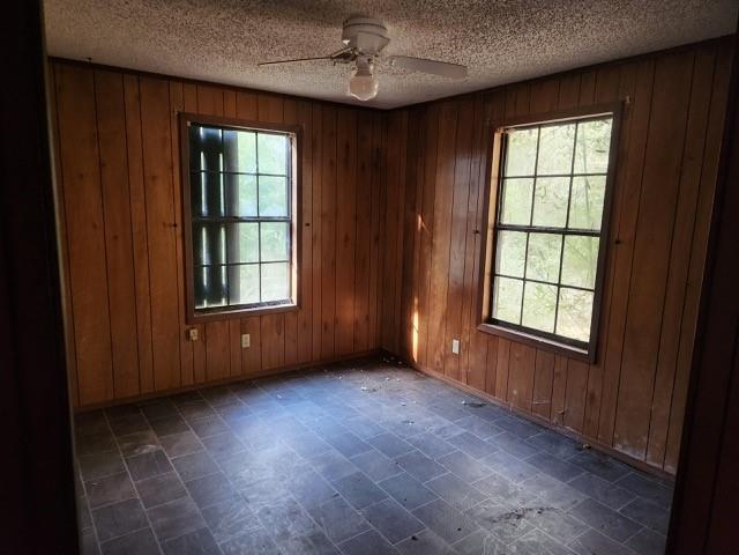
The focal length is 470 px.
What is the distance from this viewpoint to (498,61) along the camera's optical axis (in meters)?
2.88

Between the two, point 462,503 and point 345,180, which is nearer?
point 462,503

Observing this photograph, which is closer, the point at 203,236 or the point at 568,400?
the point at 568,400

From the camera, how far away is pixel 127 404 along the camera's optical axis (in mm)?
3529

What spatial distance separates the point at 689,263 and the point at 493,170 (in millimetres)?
1484

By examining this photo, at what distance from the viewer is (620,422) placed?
2.90m

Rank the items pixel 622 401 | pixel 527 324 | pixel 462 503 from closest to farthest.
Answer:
1. pixel 462 503
2. pixel 622 401
3. pixel 527 324

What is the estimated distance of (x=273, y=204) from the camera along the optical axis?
4.04 meters

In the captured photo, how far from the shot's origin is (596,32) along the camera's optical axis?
236 centimetres

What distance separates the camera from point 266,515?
7.56 feet

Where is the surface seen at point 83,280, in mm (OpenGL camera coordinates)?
(-1985, -20, -3279)

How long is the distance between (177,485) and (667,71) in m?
3.47

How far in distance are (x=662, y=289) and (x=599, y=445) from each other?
108 cm

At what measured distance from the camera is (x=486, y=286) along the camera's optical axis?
12.1 feet

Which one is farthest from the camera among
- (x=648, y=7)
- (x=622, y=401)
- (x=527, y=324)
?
(x=527, y=324)

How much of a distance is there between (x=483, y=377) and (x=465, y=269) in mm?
867

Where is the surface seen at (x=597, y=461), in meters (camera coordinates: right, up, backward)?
(1.39, -1.12, -2.88)

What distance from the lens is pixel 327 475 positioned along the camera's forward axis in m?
2.66

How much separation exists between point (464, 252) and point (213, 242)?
6.65ft

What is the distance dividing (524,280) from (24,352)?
3.13m

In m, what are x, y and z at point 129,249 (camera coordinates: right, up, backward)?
(-1.73, 0.20, -3.41)

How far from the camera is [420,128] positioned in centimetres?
417
